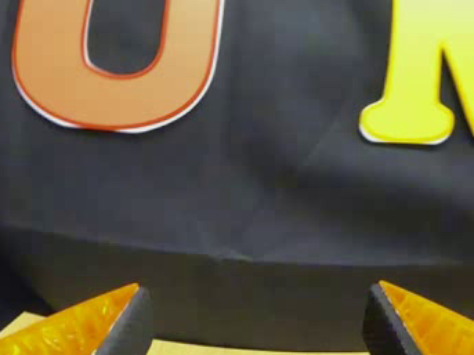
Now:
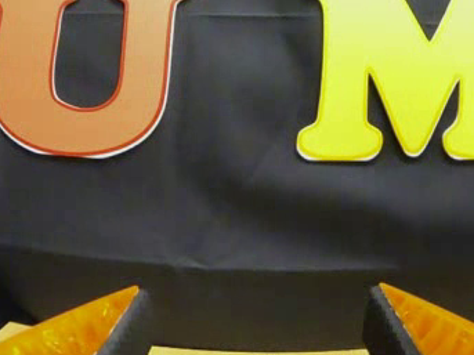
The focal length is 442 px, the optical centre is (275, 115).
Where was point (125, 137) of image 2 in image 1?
[165, 109]
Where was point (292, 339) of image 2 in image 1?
[336, 339]
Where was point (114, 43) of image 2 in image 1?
[156, 4]
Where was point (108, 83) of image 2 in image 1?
[148, 48]
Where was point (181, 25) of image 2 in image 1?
out of view
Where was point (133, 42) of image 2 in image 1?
[178, 2]
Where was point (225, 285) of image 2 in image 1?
[270, 280]
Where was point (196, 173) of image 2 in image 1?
[245, 152]
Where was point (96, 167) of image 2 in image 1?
[130, 143]
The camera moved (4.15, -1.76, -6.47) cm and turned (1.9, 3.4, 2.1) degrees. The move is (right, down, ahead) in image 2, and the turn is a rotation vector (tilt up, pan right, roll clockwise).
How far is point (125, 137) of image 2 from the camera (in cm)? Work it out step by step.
Same point in image 1: (165, 109)
Lens distortion: too large to triangulate
Depth by eye ≈ 55.9 cm
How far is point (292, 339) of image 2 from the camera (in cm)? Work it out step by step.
Same point in image 1: (336, 339)
Lens distortion: too large to triangulate
Depth by eye ≈ 59.9 cm
